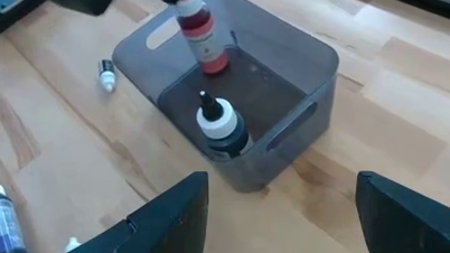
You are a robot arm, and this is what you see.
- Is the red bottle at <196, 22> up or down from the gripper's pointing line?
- up
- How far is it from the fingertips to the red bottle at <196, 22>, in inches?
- 11.5 inches
